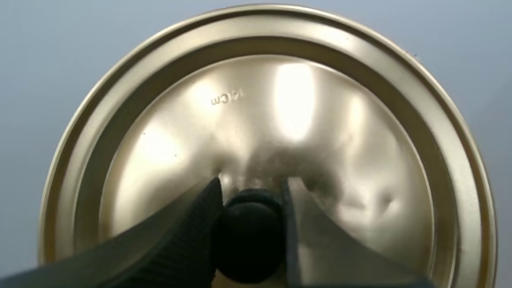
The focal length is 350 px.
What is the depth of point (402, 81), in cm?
13.5
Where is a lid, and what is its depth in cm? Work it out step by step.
Position in the image: (252, 95)
Endpoints: (72, 121), (486, 176)
Apparent size = sqrt((486 - 72)**2 + (176 - 121)**2) = 418 px
True size ~ 16.6 cm
Depth = focal length * true size / apparent size = 350 * 16.6 / 418 = 13.9 cm
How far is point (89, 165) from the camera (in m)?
0.143
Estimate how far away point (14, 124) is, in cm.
43.0
